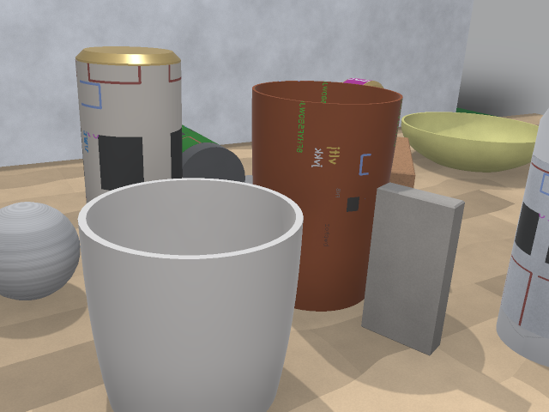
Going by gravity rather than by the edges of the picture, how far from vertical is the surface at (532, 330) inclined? 1 degree
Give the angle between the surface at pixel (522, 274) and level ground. 90 degrees
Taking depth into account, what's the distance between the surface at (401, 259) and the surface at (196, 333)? 0.120 metres
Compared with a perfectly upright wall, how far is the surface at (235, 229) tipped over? 2 degrees
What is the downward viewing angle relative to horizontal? 20 degrees
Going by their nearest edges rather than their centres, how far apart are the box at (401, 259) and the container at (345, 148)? 0.011 metres
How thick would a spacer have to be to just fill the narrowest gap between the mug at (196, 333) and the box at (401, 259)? 0.052 metres
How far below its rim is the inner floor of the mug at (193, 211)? 0.075 metres
